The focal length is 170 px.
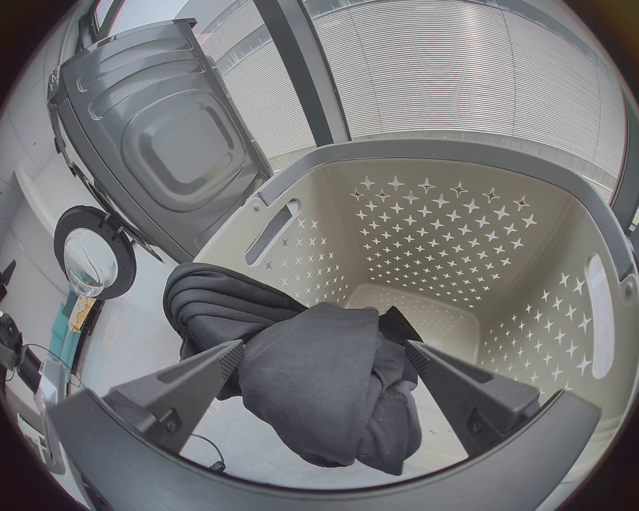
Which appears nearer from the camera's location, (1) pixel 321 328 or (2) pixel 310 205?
(1) pixel 321 328

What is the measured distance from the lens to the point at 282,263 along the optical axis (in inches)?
9.45

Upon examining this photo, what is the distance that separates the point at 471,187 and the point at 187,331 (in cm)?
30.8

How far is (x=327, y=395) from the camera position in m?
0.065

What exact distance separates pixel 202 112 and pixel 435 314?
0.713 meters

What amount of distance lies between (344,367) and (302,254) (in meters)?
0.204

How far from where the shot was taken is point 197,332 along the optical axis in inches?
3.66

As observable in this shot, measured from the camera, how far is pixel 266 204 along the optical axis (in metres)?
0.203

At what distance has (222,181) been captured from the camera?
0.376 meters

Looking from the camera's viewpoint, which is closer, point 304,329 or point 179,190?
point 304,329

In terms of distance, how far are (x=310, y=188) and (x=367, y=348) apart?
0.711 ft

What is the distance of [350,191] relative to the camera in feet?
0.823

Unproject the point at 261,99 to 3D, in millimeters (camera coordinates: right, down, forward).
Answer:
(-245, -658, 556)

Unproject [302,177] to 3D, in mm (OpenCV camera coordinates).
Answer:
(-23, -108, 227)

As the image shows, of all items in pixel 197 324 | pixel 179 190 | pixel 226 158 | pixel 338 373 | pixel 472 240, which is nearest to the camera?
pixel 338 373

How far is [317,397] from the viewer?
0.064 m

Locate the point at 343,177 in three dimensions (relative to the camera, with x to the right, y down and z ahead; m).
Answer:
(0.035, -0.112, 0.234)

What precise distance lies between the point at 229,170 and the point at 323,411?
1.628 feet

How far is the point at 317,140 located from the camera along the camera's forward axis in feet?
1.676

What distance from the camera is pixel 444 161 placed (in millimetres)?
150

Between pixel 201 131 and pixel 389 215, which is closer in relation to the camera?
pixel 389 215

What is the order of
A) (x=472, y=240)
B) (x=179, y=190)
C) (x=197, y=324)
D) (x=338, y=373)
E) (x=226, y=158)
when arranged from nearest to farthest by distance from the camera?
(x=338, y=373), (x=197, y=324), (x=472, y=240), (x=179, y=190), (x=226, y=158)

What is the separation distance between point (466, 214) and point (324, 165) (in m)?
0.199
